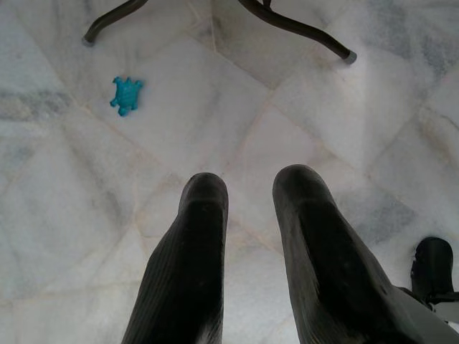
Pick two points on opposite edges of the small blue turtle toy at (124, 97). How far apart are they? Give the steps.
True span ≈ 9.3 cm
Edge pixels: (120, 115), (129, 77)
Span in the image = √((129 - 120)² + (115 - 77)²) = 39 px
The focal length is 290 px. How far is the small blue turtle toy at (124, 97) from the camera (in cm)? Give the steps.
Depth = focal length · true span / span in the image = 290 · 9.3 / 39 = 69.2 cm
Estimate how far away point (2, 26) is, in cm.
76.1
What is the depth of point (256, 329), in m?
0.639
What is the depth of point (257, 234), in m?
0.651
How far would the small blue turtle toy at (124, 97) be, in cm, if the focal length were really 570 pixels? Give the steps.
Depth = focal length · true span / span in the image = 570 · 9.3 / 39 = 135.9 cm
